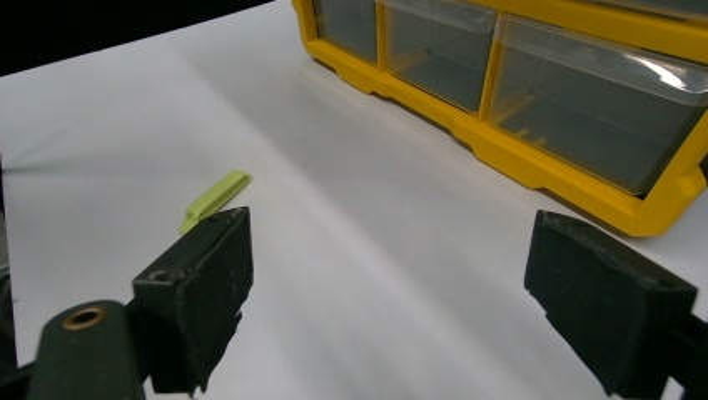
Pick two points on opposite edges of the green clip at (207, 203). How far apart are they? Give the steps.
Physical span: about 5.9 cm
Opposite edges: (181, 225), (245, 174)
Apparent span = sqrt((245 - 181)^2 + (225 - 174)^2) = 82 px
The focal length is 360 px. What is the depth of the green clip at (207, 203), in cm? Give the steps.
Depth = focal length * physical span / apparent span = 360 * 5.9 / 82 = 25.9 cm
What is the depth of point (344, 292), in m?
0.214
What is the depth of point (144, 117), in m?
0.381
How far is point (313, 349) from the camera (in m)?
0.191
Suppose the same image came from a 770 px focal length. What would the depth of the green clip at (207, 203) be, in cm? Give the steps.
Depth = focal length * physical span / apparent span = 770 * 5.9 / 82 = 55.4 cm
